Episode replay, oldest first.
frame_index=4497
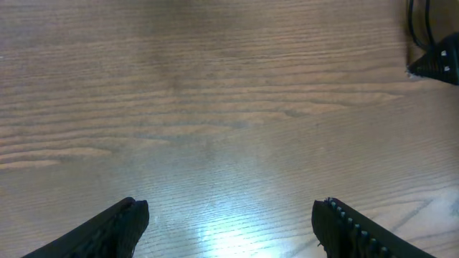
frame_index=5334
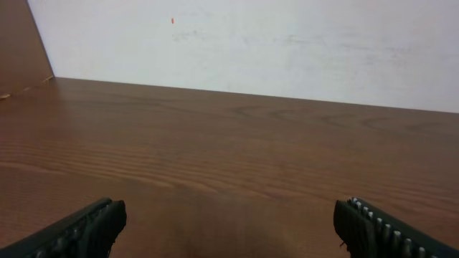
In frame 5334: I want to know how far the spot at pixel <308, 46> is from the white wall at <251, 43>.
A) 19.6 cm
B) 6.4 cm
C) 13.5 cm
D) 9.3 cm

C

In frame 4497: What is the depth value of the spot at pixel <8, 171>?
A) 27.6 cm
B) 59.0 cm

A

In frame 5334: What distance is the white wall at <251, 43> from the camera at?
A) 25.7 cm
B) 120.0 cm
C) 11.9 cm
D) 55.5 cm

D

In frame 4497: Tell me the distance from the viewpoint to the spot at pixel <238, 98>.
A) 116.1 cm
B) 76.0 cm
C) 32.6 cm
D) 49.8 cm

C

